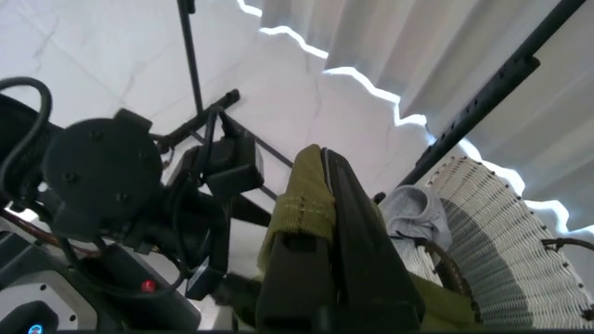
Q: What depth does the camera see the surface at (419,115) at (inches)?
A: Roughly 53.5 in from the viewpoint.
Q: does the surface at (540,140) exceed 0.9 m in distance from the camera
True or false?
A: True
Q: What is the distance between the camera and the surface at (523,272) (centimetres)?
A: Depth: 68.4 cm.
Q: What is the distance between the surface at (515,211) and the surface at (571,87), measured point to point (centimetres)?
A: It's about 59.3 cm.
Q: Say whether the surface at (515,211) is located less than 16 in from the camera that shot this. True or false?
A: False
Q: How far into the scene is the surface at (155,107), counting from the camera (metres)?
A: About 1.191 m from the camera.
